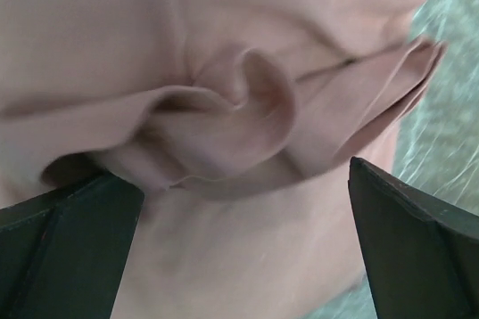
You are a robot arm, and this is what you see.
For alignment with the fabric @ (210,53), what lateral step should the arm take, in mm? A rough figure will do. Left by 16 mm.
camera to the fabric distance pls
[mm] A rough figure will do. 148 mm.
